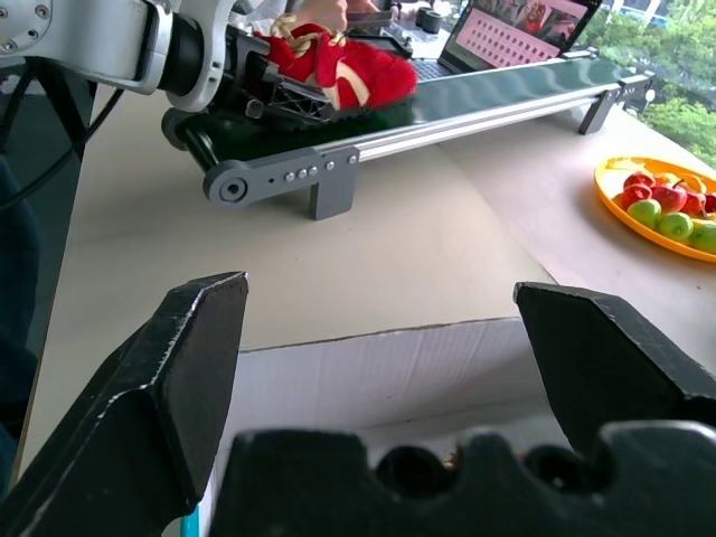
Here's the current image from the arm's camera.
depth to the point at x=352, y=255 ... 36.1 cm
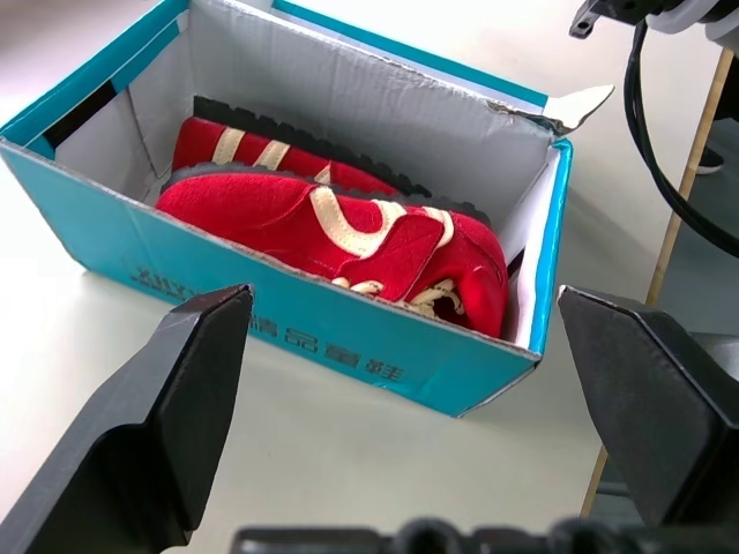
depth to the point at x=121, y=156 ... 20.3 cm
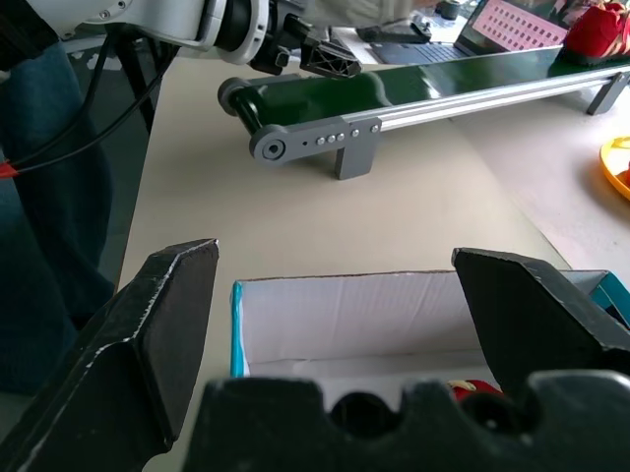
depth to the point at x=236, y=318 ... 17.5 cm
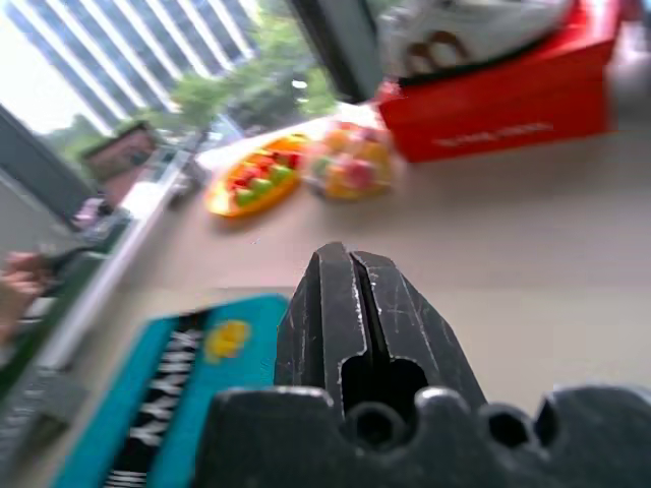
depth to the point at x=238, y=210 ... 50.5 cm
